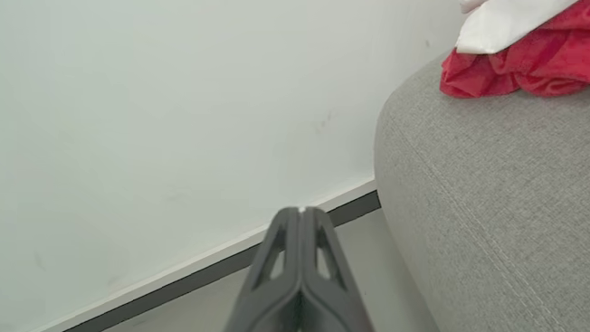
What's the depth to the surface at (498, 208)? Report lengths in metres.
The surface at (498, 208) sits about 0.268 metres away.
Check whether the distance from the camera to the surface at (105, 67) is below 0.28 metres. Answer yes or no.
No
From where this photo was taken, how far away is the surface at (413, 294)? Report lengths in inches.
Depth: 25.2 inches.
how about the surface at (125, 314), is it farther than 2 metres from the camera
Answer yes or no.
No
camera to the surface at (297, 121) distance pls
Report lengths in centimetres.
It's about 71.8 centimetres away.
